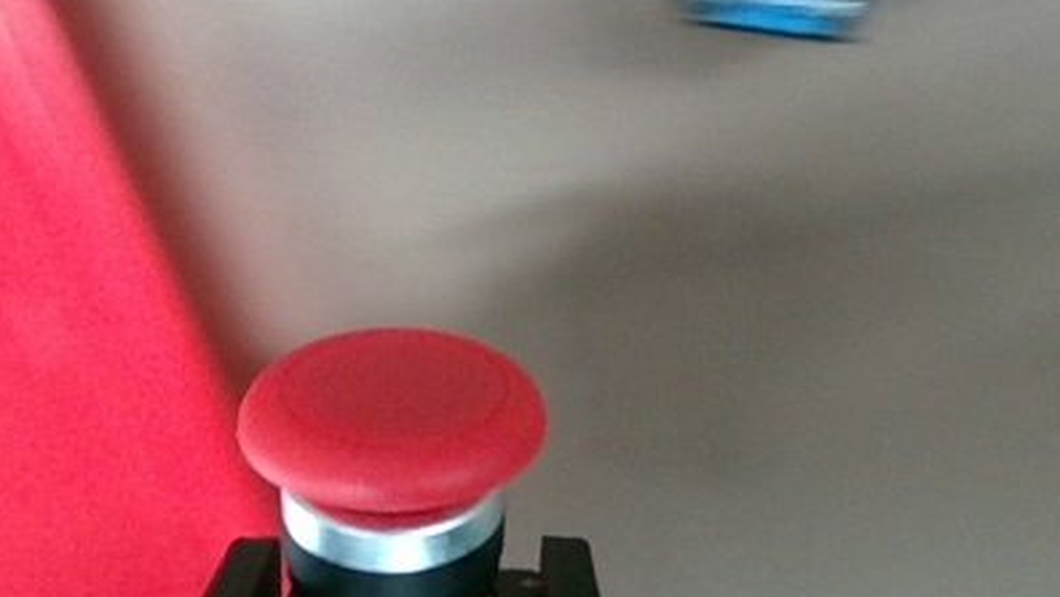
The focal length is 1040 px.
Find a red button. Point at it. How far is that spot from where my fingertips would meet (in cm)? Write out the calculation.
Where the fingertips would meet: at (406, 596), depth ≈ 16.4 cm
Red button: at (405, 421), depth ≈ 13.4 cm
Ahead = object depth − fingertip depth = 13.4 − 16.4 = -3.0 cm
Right of the fingertips ≈ 0.2 cm
Down from the fingertips ≈ -3.4 cm
Straight-line distance = √(ahead² + right² + down²) = √((-3.0)² + 0.2² + (-3.4)²) = 4.5 cm
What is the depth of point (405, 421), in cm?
13.4
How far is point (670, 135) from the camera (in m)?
0.239
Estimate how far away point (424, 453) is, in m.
0.127
